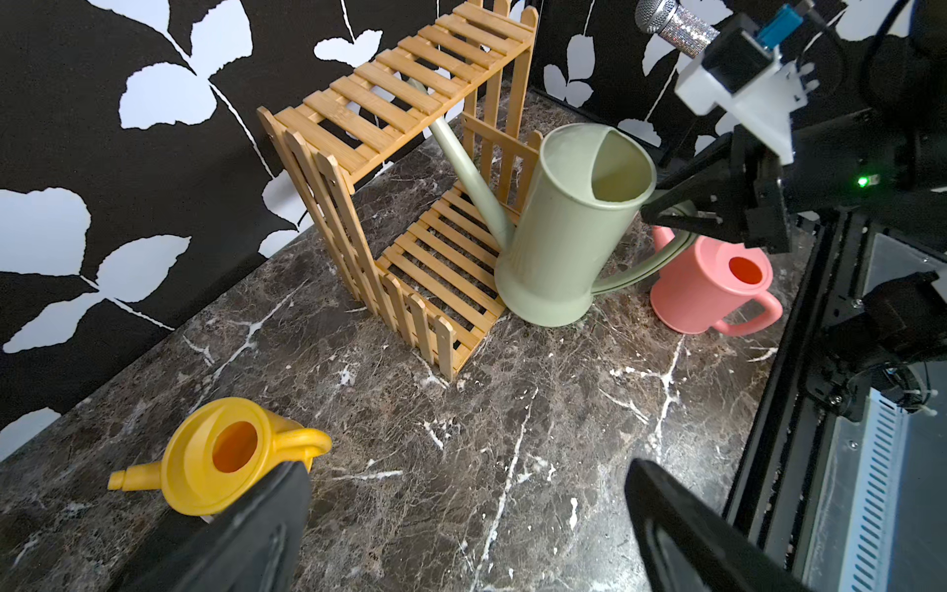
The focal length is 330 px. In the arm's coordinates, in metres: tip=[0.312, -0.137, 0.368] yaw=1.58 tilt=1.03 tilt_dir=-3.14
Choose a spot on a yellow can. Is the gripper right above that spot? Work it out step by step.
Yellow can: pixel (215, 456)
Where the gripper would land: (464, 501)
Error right in the picture ≈ -0.232 m
Error up in the picture ≈ 0.032 m
Picture right, in the arm's axes = (cos(yaw), sin(yaw)) = (cos(1.58), sin(1.58)) = (-0.009, 1.000)
Picture up, in the arm's axes = (-sin(yaw), cos(yaw)) = (-1.000, -0.009)
Move = error right × picture right + error up × picture up = -0.232 × (-0.009, 1.000) + 0.032 × (-1.000, -0.009) = (-0.030, -0.232) m
Target = tip + move = (0.312, -0.137) + (-0.030, -0.232) = (0.282, -0.369) m
Length of the move = √((-0.030)² + (-0.232)²) = 0.234 m
Lined up (within 0.02 m)? 0.234 ≥ 0.02, so no
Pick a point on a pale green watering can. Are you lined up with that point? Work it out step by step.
Pale green watering can: pixel (564, 231)
Where the gripper would land: (464, 501)
Error right in the picture ≈ 0.100 m
Error up in the picture ≈ 0.212 m
Picture right, in the arm's axes = (cos(yaw), sin(yaw)) = (cos(1.58), sin(1.58)) = (-0.009, 1.000)
Picture up, in the arm's axes = (-sin(yaw), cos(yaw)) = (-1.000, -0.009)
Move = error right × picture right + error up × picture up = 0.100 × (-0.009, 1.000) + 0.212 × (-1.000, -0.009) = (-0.213, 0.098) m
Target = tip + move = (0.312, -0.137) + (-0.213, 0.098) = (0.099, -0.039) m
Length of the move = √((-0.213)² + 0.098²) = 0.234 m
Lined up (within 0.02 m)? 0.234 ≥ 0.02, so no
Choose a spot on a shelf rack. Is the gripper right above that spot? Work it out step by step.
Shelf rack: pixel (410, 92)
Where the gripper would land: (464, 501)
Error right in the picture ≈ -0.050 m
Error up in the picture ≈ 0.305 m
Picture right, in the arm's axes = (cos(yaw), sin(yaw)) = (cos(1.58), sin(1.58)) = (-0.009, 1.000)
Picture up, in the arm's axes = (-sin(yaw), cos(yaw)) = (-1.000, -0.009)
Move = error right × picture right + error up × picture up = -0.050 × (-0.009, 1.000) + 0.305 × (-1.000, -0.009) = (-0.305, -0.053) m
Target = tip + move = (0.312, -0.137) + (-0.305, -0.053) = (0.007, -0.190) m
Length of the move = √((-0.305)² + (-0.053)²) = 0.310 m
Lined up (within 0.02 m)? 0.310 ≥ 0.02, so no
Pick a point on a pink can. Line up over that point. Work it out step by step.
Pink can: pixel (711, 287)
Where the gripper would land: (464, 501)
Error right in the picture ≈ 0.312 m
Error up in the picture ≈ 0.212 m
Picture right, in the arm's axes = (cos(yaw), sin(yaw)) = (cos(1.58), sin(1.58)) = (-0.009, 1.000)
Picture up, in the arm's axes = (-sin(yaw), cos(yaw)) = (-1.000, -0.009)
Move = error right × picture right + error up × picture up = 0.312 × (-0.009, 1.000) + 0.212 × (-1.000, -0.009) = (-0.215, 0.310) m
Target = tip + move = (0.312, -0.137) + (-0.215, 0.310) = (0.097, 0.173) m
Length of the move = √((-0.215)² + 0.310²) = 0.377 m
Lined up to begin with (within 0.02 m)? 0.377 ≥ 0.02, so no
